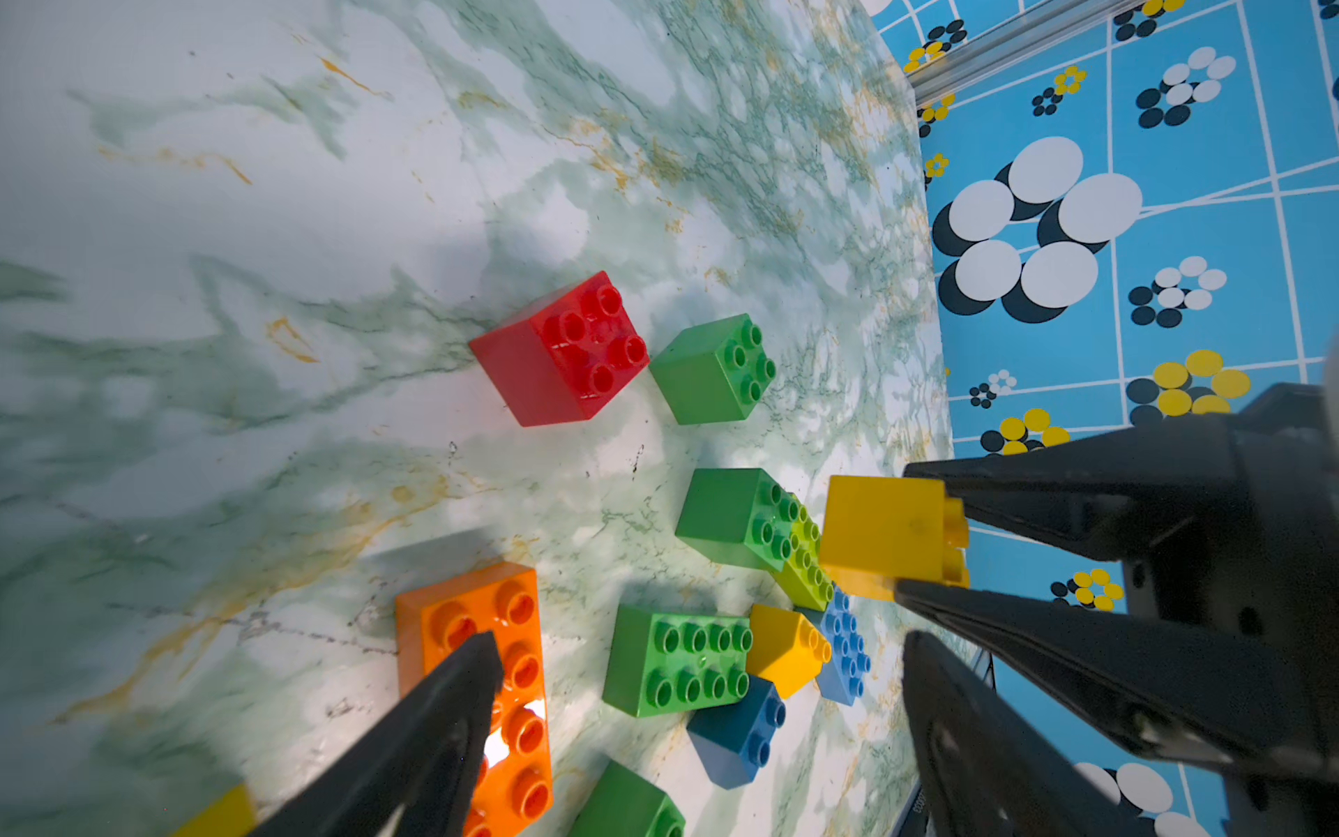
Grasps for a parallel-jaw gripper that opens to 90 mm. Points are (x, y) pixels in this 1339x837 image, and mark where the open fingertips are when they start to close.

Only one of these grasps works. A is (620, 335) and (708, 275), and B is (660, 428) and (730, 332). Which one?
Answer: B

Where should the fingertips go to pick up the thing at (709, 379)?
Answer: [[649, 329], [731, 425]]

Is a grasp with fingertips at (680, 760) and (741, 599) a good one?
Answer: Yes

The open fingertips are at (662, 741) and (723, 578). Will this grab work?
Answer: No

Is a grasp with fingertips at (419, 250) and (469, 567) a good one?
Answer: No

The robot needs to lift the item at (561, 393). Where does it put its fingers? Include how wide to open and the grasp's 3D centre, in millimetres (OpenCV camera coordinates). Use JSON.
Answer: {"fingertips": [[485, 250], [600, 448]], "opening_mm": 72, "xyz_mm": [-48, -12, 158]}

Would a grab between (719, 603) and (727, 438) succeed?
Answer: Yes

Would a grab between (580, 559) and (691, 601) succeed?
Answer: No

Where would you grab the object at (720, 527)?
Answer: [[713, 430], [731, 605]]

